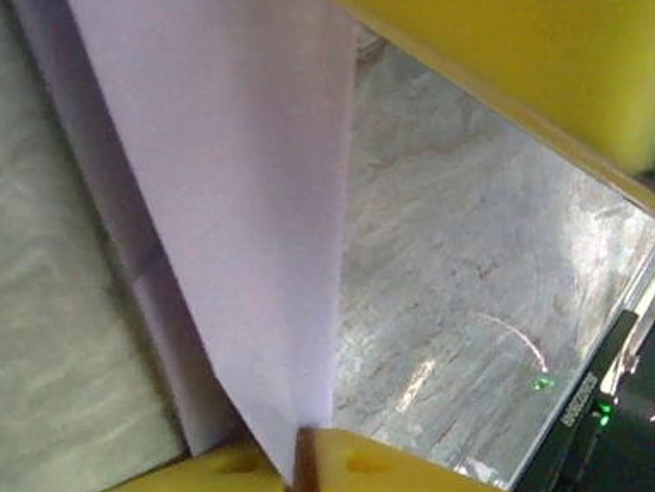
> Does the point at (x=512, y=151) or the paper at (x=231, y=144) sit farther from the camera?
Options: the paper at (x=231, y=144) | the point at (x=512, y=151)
the point at (x=512, y=151)
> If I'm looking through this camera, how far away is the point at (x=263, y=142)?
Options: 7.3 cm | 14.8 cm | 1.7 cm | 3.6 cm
7.3 cm
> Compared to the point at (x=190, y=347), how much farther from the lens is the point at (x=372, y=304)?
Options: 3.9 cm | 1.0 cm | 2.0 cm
3.9 cm
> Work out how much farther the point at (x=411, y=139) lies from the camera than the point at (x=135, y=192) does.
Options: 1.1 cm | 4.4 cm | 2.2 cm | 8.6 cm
4.4 cm
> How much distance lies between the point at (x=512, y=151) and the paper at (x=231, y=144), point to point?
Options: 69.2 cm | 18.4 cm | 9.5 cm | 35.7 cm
9.5 cm
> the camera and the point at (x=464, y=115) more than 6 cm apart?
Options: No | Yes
Yes
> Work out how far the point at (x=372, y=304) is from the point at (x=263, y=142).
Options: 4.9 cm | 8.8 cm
4.9 cm
